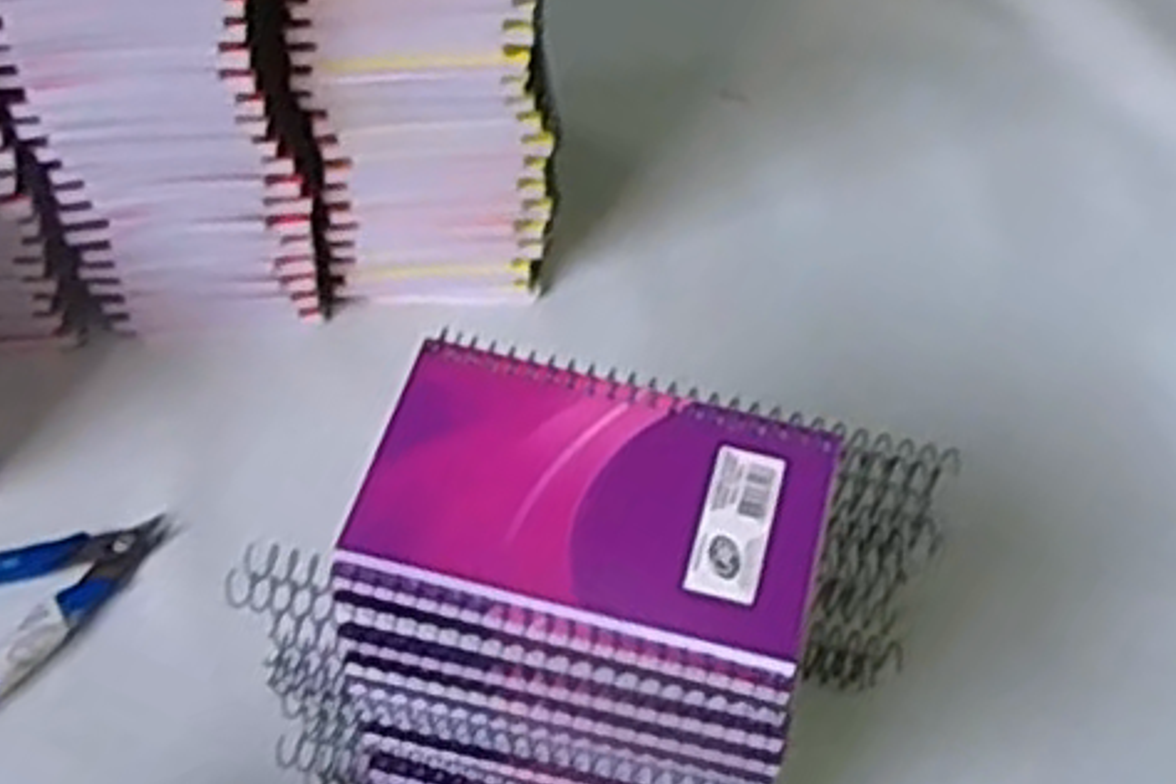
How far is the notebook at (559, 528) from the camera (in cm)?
40.7
